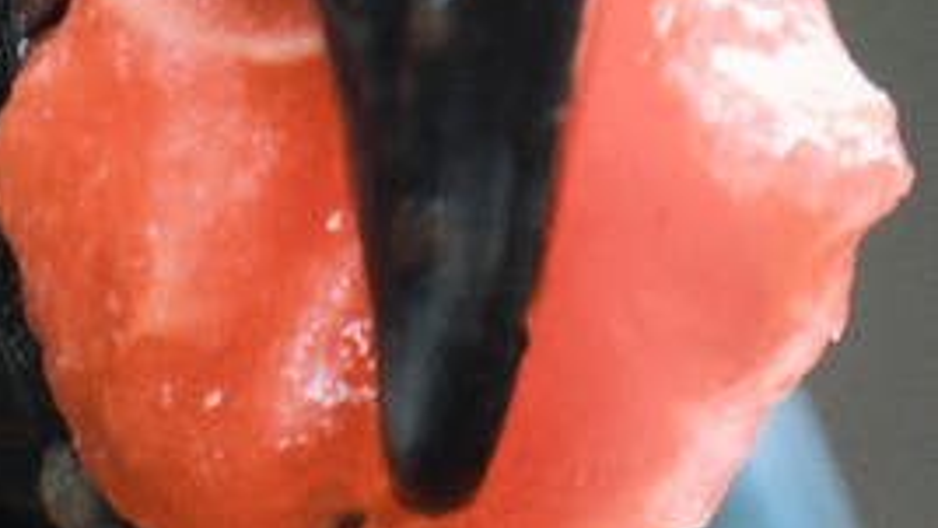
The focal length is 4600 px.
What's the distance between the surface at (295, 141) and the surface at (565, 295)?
0.5 in
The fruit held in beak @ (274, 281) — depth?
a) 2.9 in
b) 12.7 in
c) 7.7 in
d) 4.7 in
c) 7.7 in
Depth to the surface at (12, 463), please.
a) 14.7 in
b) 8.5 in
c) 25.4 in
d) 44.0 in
b) 8.5 in
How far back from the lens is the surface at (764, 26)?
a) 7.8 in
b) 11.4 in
a) 7.8 in
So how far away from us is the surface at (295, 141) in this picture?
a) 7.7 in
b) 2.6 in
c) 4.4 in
a) 7.7 in
